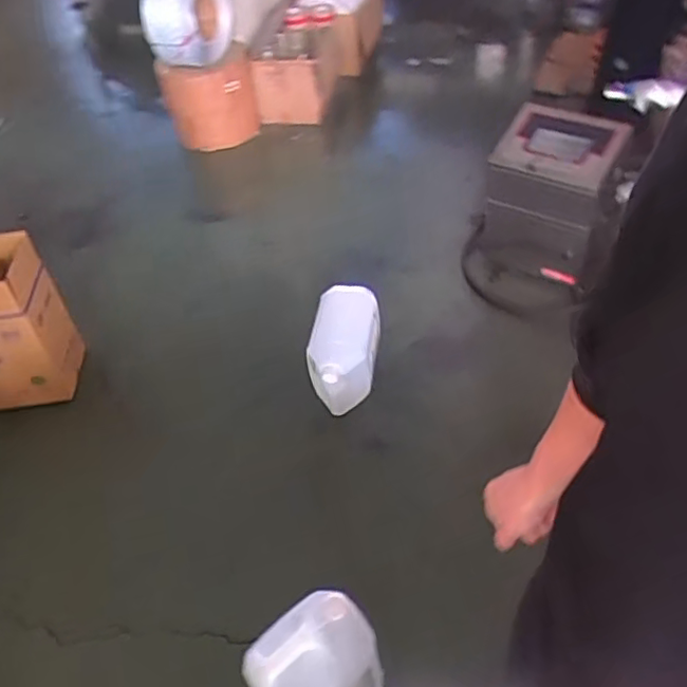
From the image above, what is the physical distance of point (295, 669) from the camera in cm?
114.7

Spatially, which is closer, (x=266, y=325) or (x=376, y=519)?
(x=376, y=519)

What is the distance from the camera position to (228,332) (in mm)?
2282

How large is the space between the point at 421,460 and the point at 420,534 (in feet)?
0.668

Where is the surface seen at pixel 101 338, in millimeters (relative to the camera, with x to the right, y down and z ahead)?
(-794, -16, 2167)

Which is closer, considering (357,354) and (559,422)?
(559,422)

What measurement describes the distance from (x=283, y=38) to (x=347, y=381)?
1656 mm

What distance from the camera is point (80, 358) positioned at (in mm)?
1906

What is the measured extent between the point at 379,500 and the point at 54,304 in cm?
102.7

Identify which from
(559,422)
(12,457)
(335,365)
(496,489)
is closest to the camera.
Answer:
(559,422)

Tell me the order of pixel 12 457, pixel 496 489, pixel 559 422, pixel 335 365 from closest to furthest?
1. pixel 559 422
2. pixel 496 489
3. pixel 335 365
4. pixel 12 457

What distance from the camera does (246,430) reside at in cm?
240.4

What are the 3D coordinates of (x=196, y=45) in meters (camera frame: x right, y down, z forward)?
(-0.552, -1.114, 2.468)

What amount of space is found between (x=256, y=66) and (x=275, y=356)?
118.4 centimetres

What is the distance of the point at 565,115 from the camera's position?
1911 mm

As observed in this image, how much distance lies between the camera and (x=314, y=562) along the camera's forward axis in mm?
1777

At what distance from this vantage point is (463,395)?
72.43 inches

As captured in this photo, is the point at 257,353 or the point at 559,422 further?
the point at 257,353

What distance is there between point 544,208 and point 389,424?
76.2cm

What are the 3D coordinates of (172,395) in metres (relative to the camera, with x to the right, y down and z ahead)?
(-0.601, 0.184, 2.319)

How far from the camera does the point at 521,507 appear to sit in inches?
28.27

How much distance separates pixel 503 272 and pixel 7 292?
143.9 centimetres

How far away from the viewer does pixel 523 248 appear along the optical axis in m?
2.113
